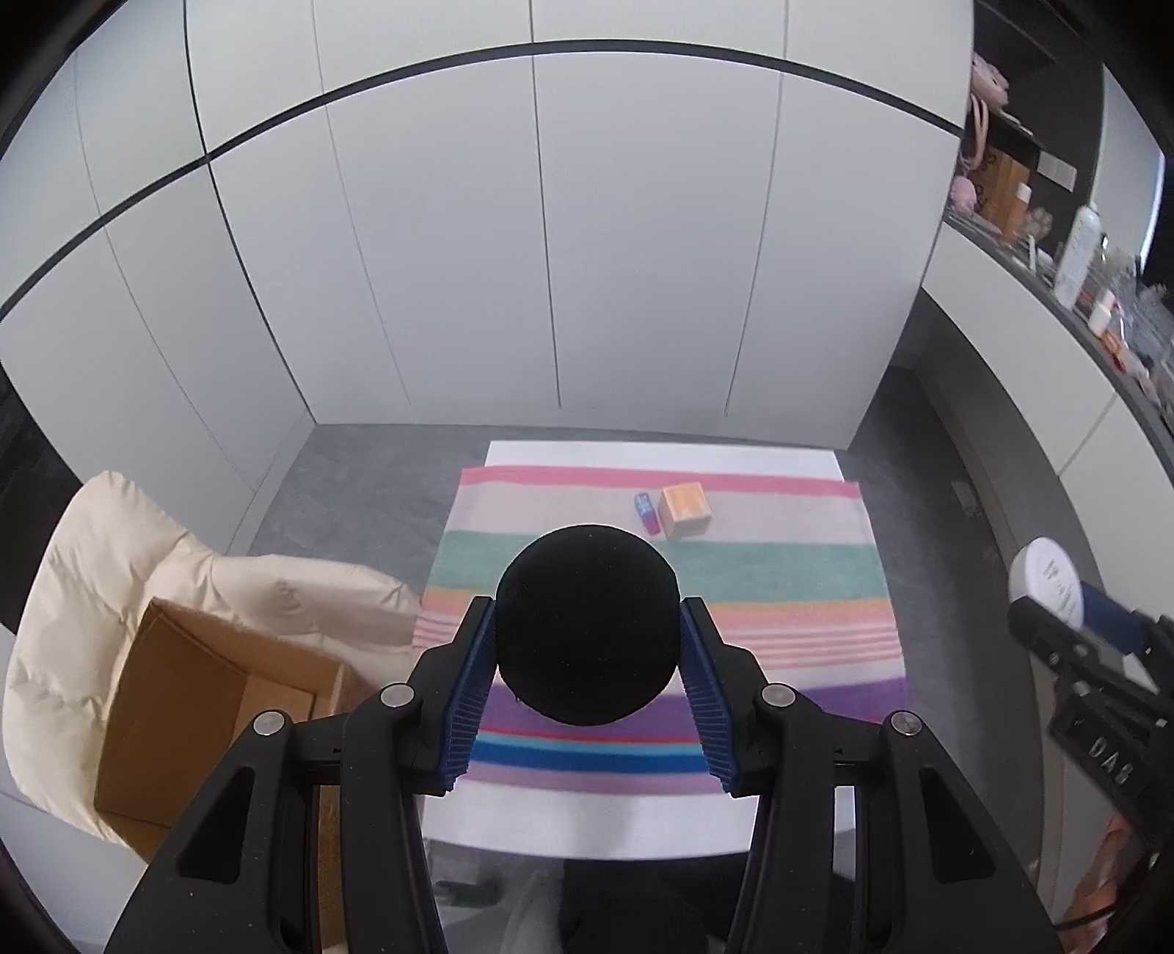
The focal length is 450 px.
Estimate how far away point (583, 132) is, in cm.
67.1
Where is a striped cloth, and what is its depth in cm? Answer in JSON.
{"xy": [771, 580], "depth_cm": 52.1}
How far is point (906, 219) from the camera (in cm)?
66.8
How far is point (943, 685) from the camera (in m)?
0.79
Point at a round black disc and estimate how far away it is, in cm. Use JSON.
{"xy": [585, 621], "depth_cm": 11.1}
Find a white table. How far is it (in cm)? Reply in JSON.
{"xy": [588, 830], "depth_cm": 35.8}
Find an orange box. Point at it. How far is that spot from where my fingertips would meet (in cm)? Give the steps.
Where the fingertips would meet: pixel (582, 615), depth ≈ 13.1 cm
Orange box: pixel (684, 508), depth ≈ 53.6 cm
Ahead = object depth - fingertip depth = 53.6 - 13.1 = 40.5 cm
Right of the fingertips ≈ 12.3 cm
Down from the fingertips ≈ -2.1 cm
Distance = √(ahead² + right² + down²) = √(40.5² + 12.3² + (-2.1)²) = 42.4 cm
